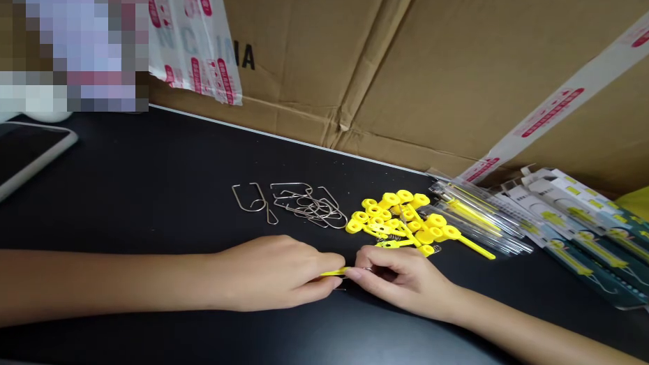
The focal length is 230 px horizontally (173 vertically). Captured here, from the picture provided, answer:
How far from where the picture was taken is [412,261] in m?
0.186

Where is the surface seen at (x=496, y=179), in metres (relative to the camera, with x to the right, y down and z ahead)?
(0.310, -0.005, 0.423)

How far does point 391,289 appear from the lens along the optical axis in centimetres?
18.1

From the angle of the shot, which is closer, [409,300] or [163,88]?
[409,300]

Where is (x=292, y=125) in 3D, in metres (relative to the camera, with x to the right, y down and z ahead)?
(-0.052, -0.120, 0.387)

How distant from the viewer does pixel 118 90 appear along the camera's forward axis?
0.970 feet

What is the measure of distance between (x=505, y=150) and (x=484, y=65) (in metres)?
0.173

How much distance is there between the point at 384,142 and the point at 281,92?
18.8 centimetres

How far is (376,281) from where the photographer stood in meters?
0.184

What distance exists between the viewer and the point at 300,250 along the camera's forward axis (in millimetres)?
178

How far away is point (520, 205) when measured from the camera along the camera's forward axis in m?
0.364

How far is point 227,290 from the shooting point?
144 millimetres

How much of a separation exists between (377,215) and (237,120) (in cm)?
30.1

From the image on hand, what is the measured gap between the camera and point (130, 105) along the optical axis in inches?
11.79

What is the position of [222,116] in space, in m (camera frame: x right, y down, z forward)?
(-0.167, -0.140, 0.389)

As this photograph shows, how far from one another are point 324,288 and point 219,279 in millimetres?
85

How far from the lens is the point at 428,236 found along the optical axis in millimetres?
290

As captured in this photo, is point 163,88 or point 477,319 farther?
point 163,88

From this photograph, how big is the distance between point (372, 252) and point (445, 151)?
294 mm

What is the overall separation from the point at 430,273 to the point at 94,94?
0.447 metres
